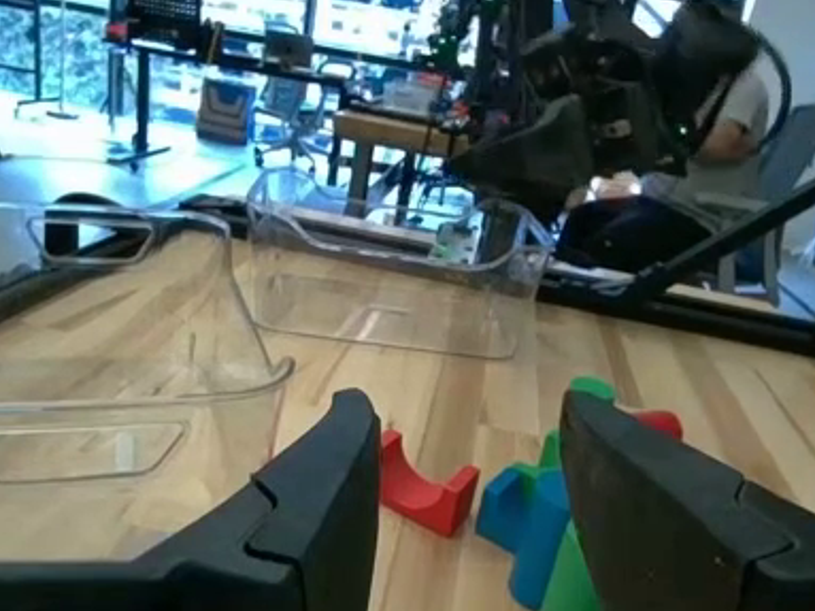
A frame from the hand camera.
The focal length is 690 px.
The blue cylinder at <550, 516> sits 24 centimeters from the gripper's fingertips.
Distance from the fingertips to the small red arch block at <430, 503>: 27 centimeters.
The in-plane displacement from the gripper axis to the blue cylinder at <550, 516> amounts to 6 centimeters right and 15 centimeters down.
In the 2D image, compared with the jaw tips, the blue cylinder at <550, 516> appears lower.
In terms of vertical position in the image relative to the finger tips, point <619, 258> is further up.
